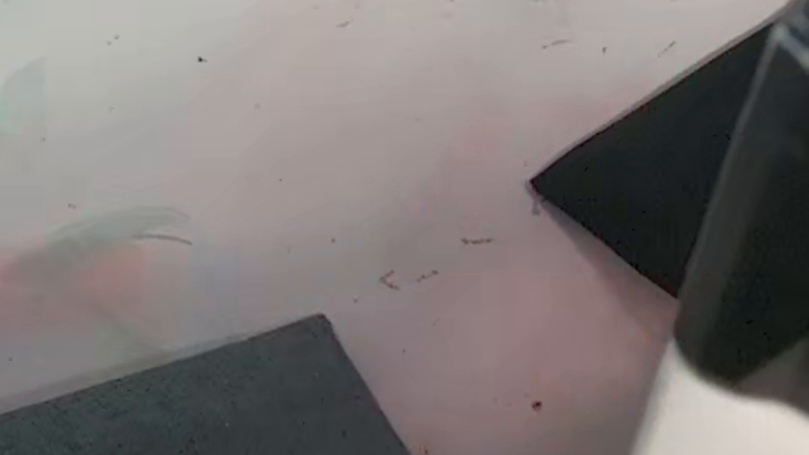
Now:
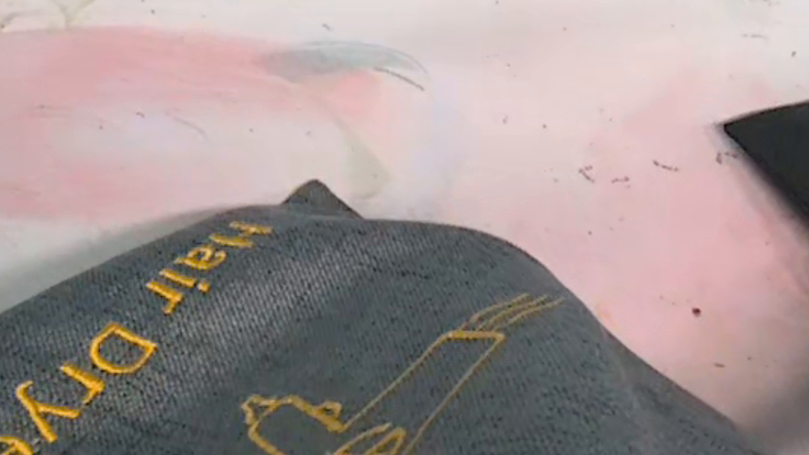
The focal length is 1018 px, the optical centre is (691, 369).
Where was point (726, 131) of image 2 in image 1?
[533, 186]
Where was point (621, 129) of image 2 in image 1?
[420, 214]
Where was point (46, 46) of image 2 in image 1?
out of view
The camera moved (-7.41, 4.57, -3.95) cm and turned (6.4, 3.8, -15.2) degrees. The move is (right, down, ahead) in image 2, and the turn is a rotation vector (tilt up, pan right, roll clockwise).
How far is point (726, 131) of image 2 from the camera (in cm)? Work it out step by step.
Match in image 1: (533, 186)
Lens distortion: small, but non-square pixels can throw off triangulation
Depth by eye ≈ 38.5 cm
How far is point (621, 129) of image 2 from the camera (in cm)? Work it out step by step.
Match in image 1: (420, 214)
Lens distortion: small, but non-square pixels can throw off triangulation
Depth by eye ≈ 37.1 cm
